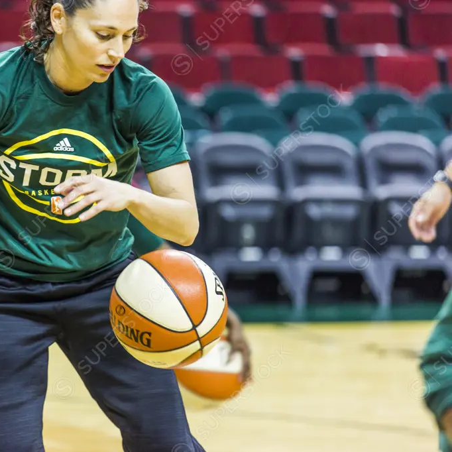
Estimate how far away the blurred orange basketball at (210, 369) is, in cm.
683.6
